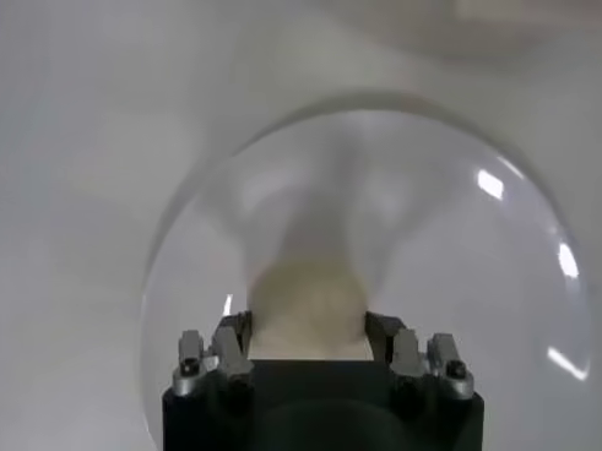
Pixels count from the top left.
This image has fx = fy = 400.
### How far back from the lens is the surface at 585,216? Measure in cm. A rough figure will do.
32 cm.

